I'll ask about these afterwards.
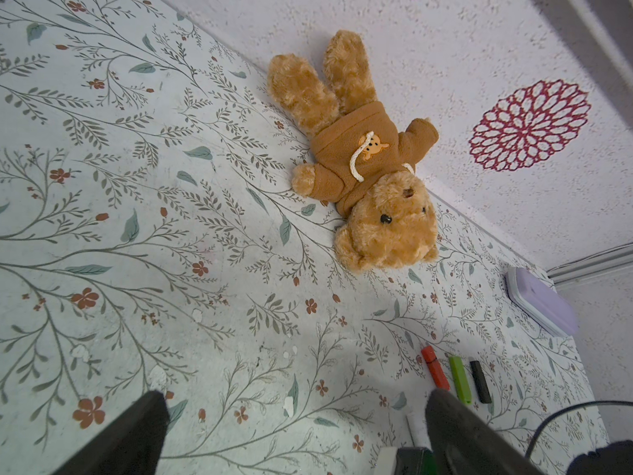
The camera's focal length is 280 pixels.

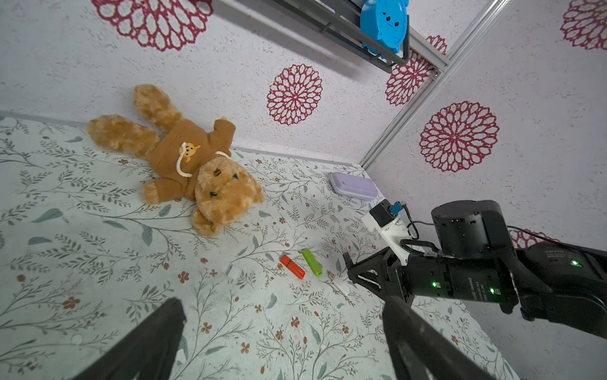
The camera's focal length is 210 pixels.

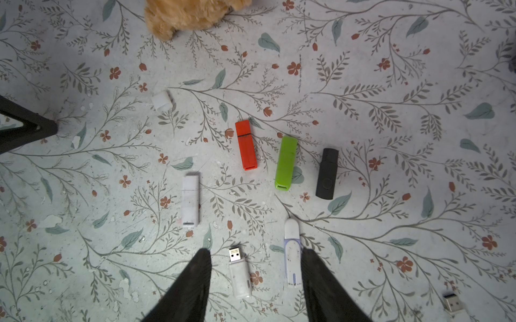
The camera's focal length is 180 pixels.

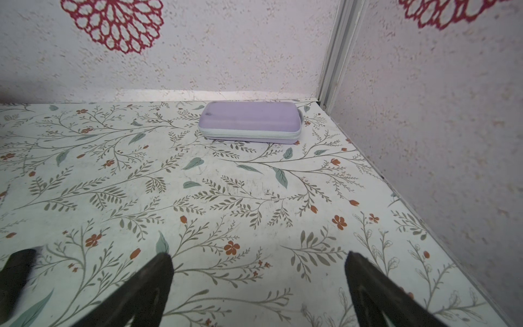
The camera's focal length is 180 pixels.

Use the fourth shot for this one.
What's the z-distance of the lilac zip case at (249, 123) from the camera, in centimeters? 31.7
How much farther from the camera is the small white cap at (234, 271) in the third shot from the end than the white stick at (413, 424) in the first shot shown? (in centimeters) 5.3
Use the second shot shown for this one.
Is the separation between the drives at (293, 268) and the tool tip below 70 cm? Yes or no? Yes.
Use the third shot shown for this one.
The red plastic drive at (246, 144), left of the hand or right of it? left
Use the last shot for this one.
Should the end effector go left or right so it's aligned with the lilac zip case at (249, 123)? left
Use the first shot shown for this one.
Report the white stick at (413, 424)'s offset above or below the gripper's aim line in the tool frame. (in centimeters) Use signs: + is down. 22.9
